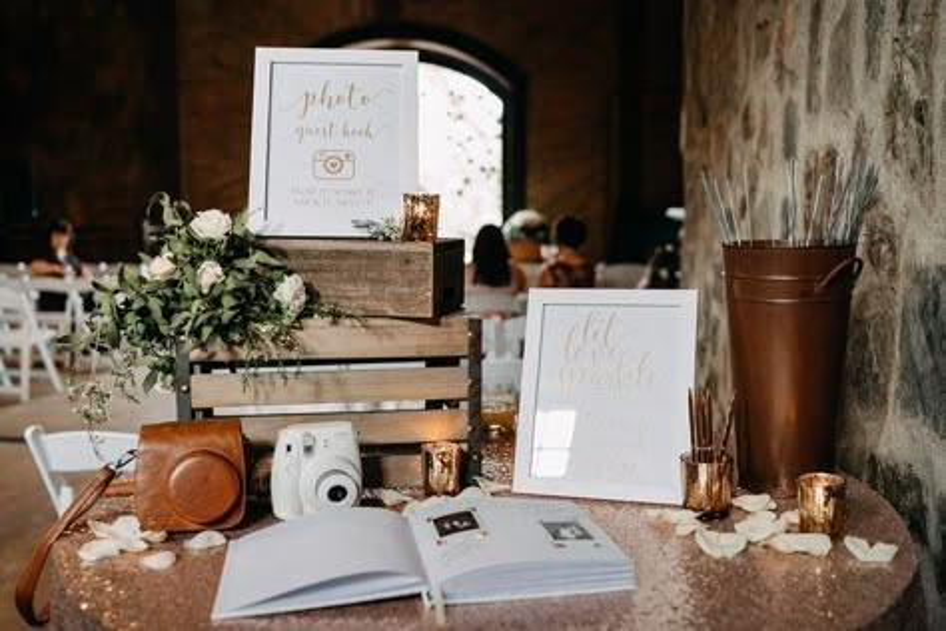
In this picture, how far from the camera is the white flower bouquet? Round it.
The camera is 2.0 m from the white flower bouquet.
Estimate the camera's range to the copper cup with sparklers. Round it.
Maybe 2.0 m.
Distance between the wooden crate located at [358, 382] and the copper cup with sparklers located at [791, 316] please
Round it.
That's roughly 0.5 m.
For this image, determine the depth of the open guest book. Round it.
Roughly 1.8 m from the viewpoint.
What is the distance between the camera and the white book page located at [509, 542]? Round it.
I'd say 1.8 m.
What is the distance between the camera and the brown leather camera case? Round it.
Its depth is about 1.9 m.
